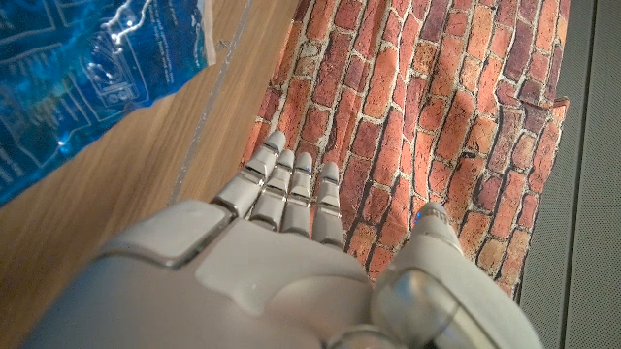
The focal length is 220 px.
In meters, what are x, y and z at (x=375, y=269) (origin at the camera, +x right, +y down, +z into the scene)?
(0.171, 0.228, 0.605)

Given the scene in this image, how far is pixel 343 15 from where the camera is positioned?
587 millimetres

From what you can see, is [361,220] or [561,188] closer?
[361,220]

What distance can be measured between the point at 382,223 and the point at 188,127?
1.599ft

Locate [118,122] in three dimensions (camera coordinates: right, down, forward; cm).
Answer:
(-12.5, -3.5, 13.8)

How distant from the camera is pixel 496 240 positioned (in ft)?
2.068

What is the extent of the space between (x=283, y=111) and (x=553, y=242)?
1.457 m

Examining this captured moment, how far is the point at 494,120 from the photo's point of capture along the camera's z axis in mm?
599

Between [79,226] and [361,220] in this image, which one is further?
[361,220]

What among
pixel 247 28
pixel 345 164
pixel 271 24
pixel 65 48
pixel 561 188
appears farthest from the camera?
pixel 561 188

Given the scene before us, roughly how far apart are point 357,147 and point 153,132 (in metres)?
0.453

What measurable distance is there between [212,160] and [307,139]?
272mm

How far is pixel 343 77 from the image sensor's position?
570 millimetres

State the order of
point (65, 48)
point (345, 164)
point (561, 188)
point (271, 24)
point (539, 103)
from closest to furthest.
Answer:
point (65, 48)
point (271, 24)
point (345, 164)
point (539, 103)
point (561, 188)

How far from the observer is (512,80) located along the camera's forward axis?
25.62 inches

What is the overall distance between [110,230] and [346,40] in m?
0.616

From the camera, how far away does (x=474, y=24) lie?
2.148 feet

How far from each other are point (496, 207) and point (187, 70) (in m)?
0.784

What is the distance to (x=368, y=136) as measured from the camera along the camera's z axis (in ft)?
1.839

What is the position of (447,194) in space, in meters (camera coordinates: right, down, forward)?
(0.398, 0.034, 0.642)

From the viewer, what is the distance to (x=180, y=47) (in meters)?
0.165

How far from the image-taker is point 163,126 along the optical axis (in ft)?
0.651

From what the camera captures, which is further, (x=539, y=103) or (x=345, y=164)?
(x=539, y=103)
